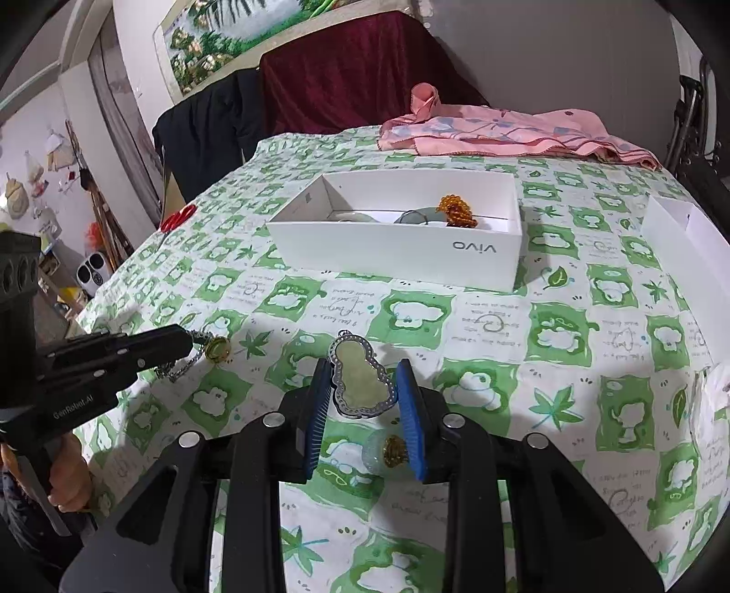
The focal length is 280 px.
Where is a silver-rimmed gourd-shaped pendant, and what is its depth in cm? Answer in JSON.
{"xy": [366, 392], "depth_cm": 12.0}
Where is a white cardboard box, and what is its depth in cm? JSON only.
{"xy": [480, 258], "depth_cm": 15.7}
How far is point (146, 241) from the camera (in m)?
0.42
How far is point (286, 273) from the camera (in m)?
0.23
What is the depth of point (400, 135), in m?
0.42
